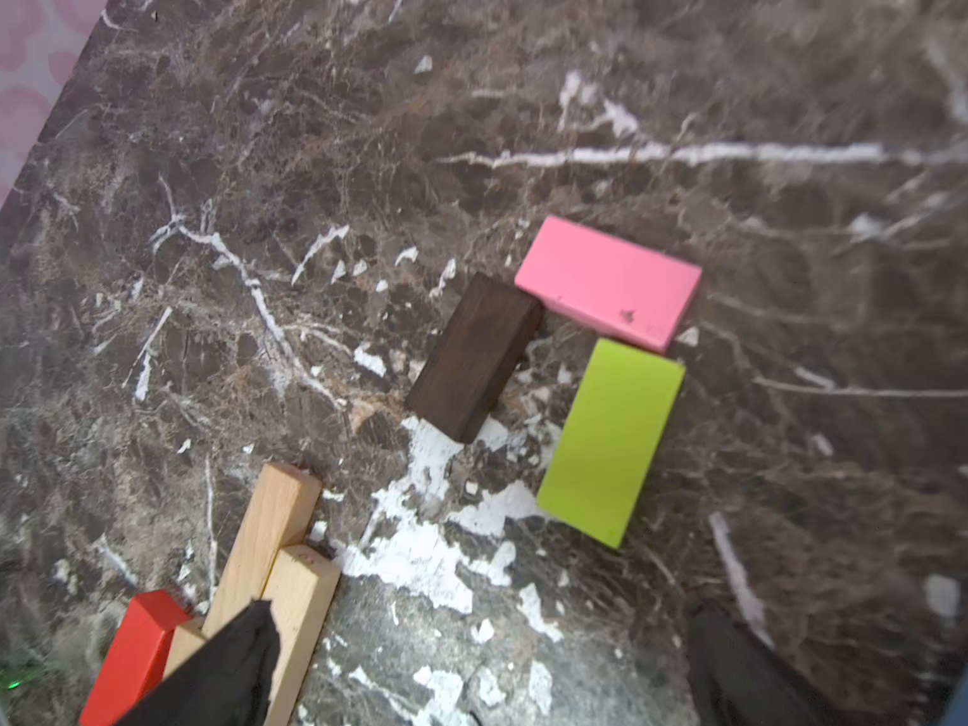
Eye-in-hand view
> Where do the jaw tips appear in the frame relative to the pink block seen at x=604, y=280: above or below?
In the frame, the jaw tips are below the pink block seen at x=604, y=280.
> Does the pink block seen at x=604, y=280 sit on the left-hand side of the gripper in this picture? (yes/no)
no
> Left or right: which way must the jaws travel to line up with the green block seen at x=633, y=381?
Going by the photo, right.
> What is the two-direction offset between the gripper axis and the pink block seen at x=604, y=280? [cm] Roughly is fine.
Move the gripper 4 centimetres right and 5 centimetres up.
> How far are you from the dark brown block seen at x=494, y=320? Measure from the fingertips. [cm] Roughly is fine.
Estimated at 10 centimetres.
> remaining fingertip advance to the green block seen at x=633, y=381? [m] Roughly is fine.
0.07 metres more.
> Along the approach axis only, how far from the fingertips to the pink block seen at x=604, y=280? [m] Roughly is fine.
0.09 metres.
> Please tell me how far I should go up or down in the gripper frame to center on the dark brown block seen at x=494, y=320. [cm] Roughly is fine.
Move the gripper 3 centimetres up.
